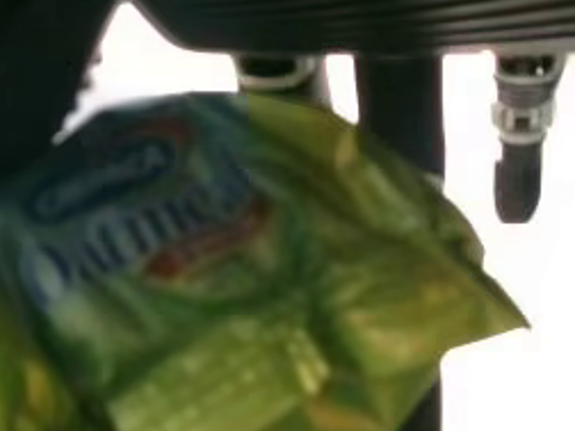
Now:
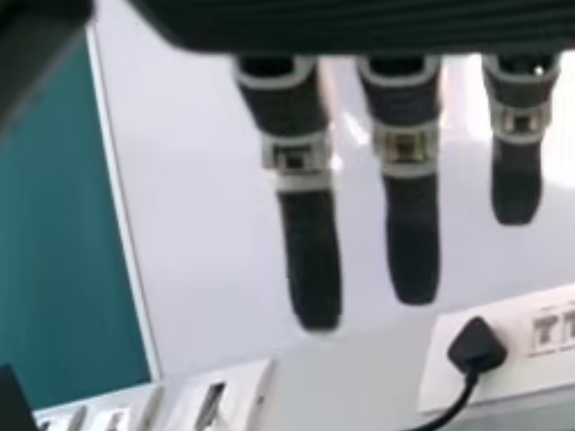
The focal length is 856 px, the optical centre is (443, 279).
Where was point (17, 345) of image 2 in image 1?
out of view
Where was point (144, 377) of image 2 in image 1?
out of view
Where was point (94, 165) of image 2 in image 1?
out of view
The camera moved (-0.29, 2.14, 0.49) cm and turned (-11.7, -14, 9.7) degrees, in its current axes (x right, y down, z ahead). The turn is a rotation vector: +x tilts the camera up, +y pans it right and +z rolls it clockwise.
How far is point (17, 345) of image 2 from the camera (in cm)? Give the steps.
Same point in image 1: out of view, so can't triangulate
Depth by eye ≈ 102.1 cm
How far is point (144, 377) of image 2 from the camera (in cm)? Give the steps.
Same point in image 1: out of view, so can't triangulate
Depth by eye ≈ 89.3 cm
